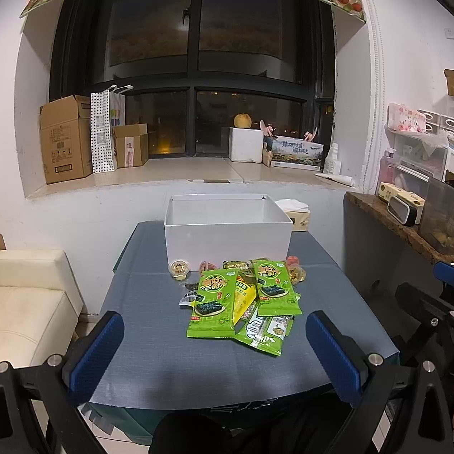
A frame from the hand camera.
Query: With a single light equally far from each, which of the white box near 215,229 or the small green packet near 211,318 would shade a bigger patch of the surface behind it?
Result: the white box
Query: If the small green packet near 211,318 rested centered on top of the white box near 215,229, would it hide the white box near 215,229 from a camera looking straight down?
Result: no
